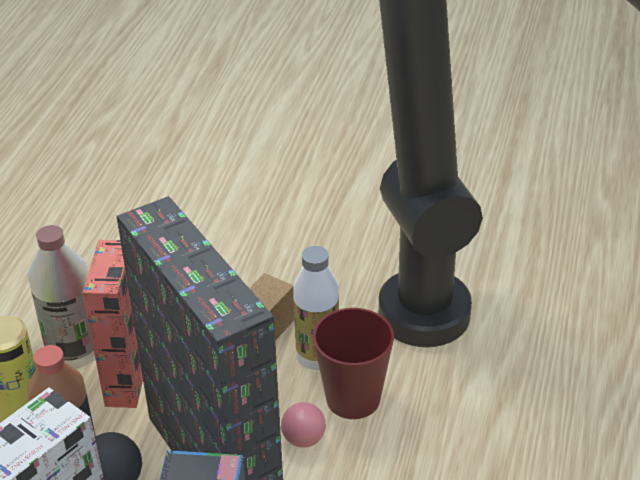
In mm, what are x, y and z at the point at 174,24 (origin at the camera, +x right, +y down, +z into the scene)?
(-248, -368, 2048)

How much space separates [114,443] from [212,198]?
0.51m

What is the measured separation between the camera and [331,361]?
1.30 meters

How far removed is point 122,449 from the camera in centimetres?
126.0

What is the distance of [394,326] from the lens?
1.45m

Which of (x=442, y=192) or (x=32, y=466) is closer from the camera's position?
(x=32, y=466)

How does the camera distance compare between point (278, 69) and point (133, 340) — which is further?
point (278, 69)

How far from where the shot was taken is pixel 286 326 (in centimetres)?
147.8

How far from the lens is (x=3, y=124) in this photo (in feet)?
6.00

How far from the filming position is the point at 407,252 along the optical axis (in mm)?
1398

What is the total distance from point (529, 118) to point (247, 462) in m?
0.86

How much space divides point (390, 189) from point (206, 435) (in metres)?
0.37

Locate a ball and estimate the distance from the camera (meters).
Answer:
(303, 424), 1.306 meters

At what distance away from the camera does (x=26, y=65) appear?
1956mm

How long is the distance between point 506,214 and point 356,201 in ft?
0.68

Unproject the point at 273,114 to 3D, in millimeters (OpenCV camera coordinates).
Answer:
(-71, -192, 1837)

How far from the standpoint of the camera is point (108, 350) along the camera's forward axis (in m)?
1.33
